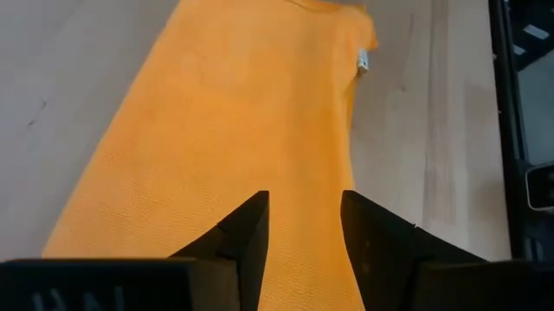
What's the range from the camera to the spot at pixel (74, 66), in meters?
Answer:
0.207 meters
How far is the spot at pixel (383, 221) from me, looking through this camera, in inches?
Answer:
3.0 inches
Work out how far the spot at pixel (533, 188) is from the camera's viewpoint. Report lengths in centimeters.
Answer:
25.7 centimeters
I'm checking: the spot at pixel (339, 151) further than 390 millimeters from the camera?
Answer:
No
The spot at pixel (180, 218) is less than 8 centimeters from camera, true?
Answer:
No
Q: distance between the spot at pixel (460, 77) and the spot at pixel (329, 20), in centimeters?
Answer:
16.6 centimeters
